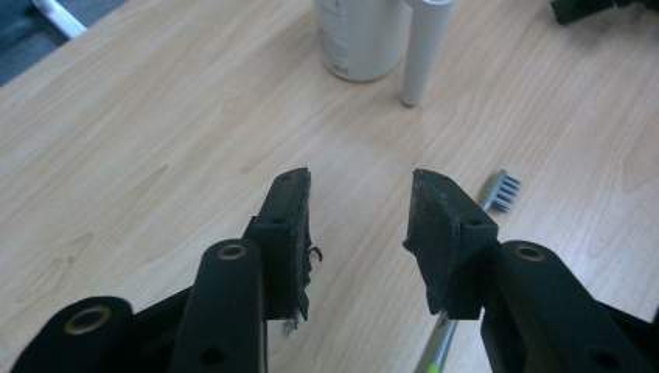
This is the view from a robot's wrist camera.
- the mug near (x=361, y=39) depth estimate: 244 millimetres
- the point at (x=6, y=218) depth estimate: 258 millimetres
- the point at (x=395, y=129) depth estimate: 266 millimetres
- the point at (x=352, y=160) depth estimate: 257 millimetres
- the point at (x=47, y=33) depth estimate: 1277 millimetres
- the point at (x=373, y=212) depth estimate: 239 millimetres
